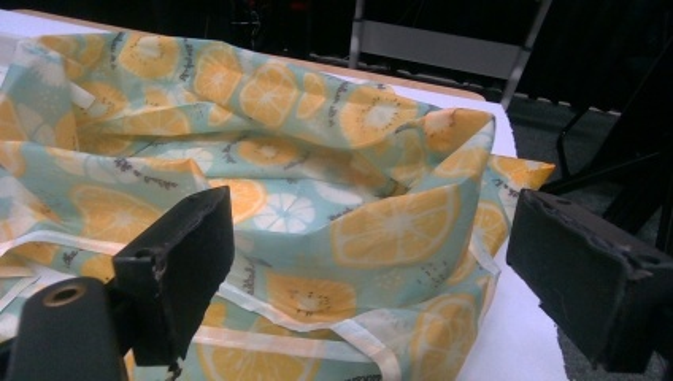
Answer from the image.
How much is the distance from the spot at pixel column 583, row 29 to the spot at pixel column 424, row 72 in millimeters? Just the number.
790
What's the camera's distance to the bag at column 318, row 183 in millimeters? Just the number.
262
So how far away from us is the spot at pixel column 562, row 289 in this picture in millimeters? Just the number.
75
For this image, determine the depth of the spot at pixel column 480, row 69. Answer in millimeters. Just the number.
1631
